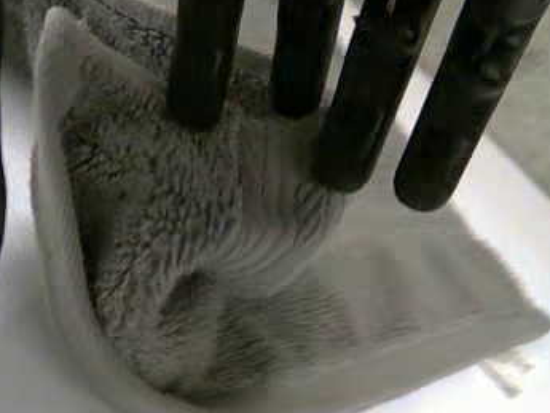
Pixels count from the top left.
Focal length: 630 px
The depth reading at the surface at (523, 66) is 0.628 m.
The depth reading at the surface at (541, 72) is 0.623 m.
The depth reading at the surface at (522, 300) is 0.388 m.
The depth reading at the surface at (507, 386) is 0.310 m.
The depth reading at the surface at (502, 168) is 0.607 m.
